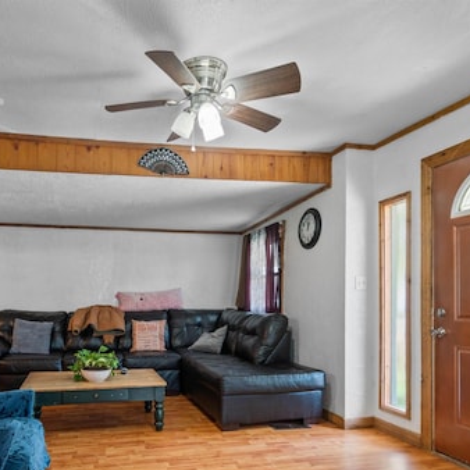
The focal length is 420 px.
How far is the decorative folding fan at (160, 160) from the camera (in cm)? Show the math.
Edge pixels: (137, 161), (188, 167)
Physical size ~ 37.1 cm
Size in pixels = sqrt((188 - 137)**2 + (167 - 161)**2) = 51 px
Depth = focal length * physical size / size in pixels = 420 * 37.1 / 51 = 305.5 cm
